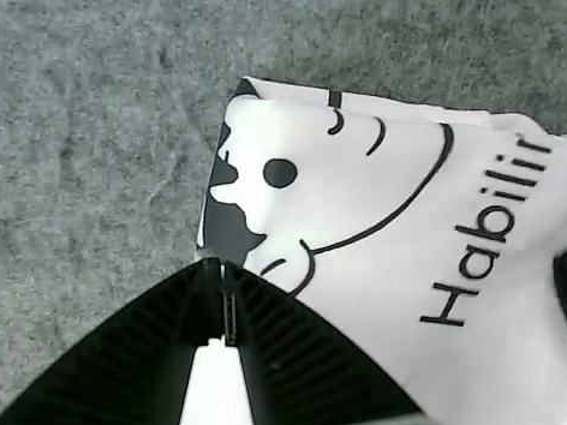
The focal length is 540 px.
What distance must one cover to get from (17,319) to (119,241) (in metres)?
0.049

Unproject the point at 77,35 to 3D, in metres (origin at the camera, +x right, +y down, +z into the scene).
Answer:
(-0.070, -0.060, 0.180)

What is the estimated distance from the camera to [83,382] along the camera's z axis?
89 mm

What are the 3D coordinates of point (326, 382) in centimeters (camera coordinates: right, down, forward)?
(0.7, 2.8, 9.3)

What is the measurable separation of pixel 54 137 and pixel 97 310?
6.6 cm

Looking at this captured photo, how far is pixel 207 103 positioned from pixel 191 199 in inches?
1.39

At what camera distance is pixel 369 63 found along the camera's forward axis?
0.192m

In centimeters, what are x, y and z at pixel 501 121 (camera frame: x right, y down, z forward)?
(7.7, -3.2, 19.9)

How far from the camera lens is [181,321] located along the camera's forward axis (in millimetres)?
109

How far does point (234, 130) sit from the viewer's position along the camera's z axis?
0.179 meters

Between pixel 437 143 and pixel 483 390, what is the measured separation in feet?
0.303

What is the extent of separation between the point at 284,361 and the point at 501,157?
5.07 inches

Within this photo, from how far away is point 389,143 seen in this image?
18.7 cm

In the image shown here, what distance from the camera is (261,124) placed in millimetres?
176

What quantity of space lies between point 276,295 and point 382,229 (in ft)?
0.271

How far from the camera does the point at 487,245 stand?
0.647 feet

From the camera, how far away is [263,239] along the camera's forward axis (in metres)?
0.187

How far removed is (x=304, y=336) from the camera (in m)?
0.105
